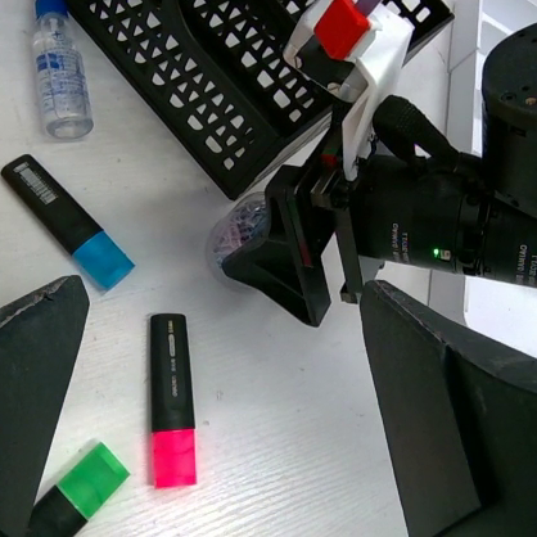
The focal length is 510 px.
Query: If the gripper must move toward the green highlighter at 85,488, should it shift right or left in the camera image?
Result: left
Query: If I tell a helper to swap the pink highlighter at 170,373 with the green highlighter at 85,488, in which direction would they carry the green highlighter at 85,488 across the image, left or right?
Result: right
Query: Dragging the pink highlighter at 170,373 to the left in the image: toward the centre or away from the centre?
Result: away from the centre
